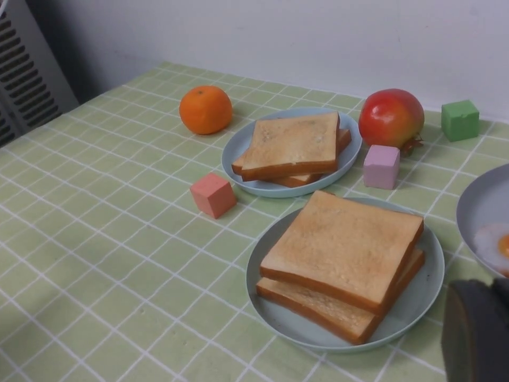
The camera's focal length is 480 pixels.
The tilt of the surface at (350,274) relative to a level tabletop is 3 degrees.
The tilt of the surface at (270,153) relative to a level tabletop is 1 degree.
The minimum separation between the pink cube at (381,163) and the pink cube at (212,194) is 15.2 centimeters.
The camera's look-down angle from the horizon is 37 degrees.
